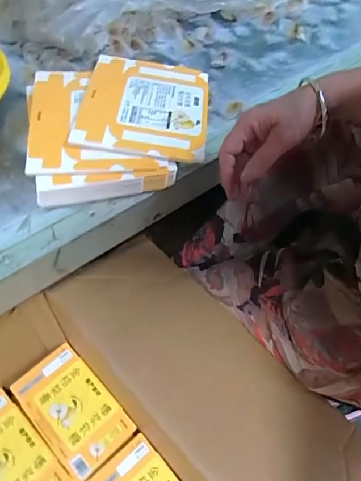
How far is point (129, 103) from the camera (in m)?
0.408
